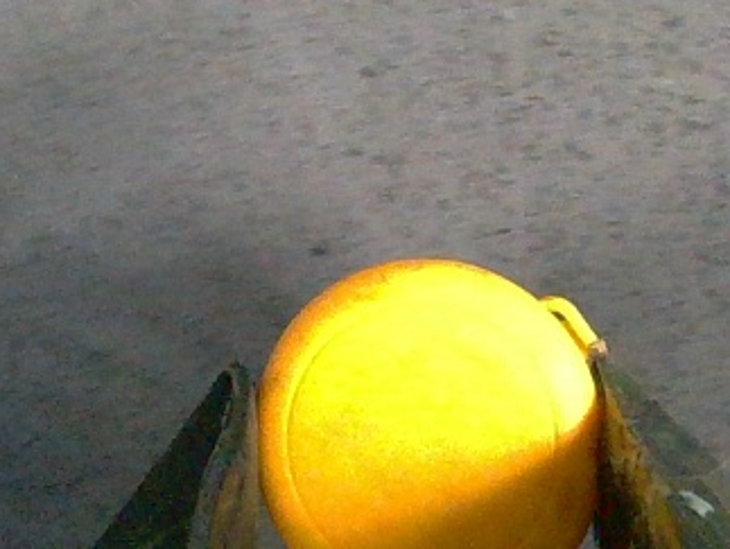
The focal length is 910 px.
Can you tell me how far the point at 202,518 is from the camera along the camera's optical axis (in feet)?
0.246

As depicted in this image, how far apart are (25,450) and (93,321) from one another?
38mm

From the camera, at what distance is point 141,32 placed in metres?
0.278

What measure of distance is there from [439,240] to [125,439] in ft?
0.317

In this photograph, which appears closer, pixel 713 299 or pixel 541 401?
pixel 541 401

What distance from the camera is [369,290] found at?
0.093 m

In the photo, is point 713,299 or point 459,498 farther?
point 713,299

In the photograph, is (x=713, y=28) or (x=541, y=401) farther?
(x=713, y=28)

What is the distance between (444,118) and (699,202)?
71 millimetres

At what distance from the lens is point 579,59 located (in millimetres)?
251

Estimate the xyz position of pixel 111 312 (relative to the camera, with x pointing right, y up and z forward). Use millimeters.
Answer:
(-70, -10, 248)

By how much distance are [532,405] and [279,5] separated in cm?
21.2

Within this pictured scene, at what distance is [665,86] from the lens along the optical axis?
0.799ft

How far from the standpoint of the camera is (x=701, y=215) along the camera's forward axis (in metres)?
0.230

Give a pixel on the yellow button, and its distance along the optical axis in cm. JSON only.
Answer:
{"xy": [430, 441], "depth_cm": 8.9}

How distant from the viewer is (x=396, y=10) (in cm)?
26.6

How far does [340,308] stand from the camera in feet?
0.306

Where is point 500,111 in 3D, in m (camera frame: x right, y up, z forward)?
(0.037, 0.045, 0.249)
